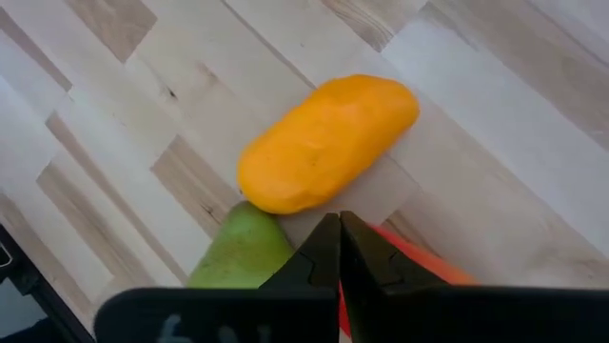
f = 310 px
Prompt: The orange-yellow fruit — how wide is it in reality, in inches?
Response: 1.9 inches

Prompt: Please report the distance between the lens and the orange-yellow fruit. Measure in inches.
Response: 6.4 inches

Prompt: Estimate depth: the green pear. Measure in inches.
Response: 6.8 inches

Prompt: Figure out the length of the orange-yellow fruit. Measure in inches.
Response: 4.1 inches

